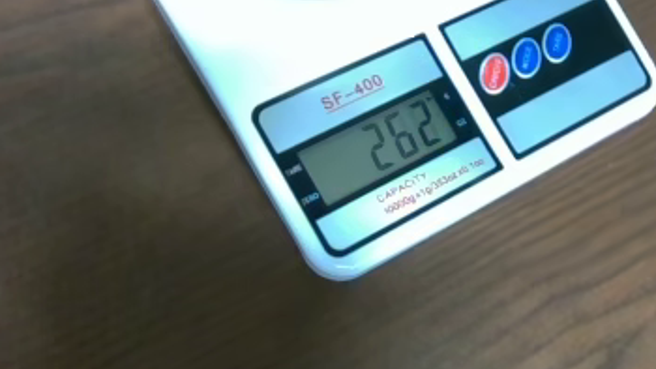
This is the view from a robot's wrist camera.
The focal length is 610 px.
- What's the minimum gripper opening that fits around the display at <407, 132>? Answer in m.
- About 0.021m
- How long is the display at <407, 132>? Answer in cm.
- About 5.1cm
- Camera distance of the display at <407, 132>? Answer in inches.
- About 8.0in
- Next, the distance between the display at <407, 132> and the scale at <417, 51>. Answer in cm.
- About 3.0cm
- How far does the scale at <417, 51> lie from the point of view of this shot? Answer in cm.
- About 21.0cm
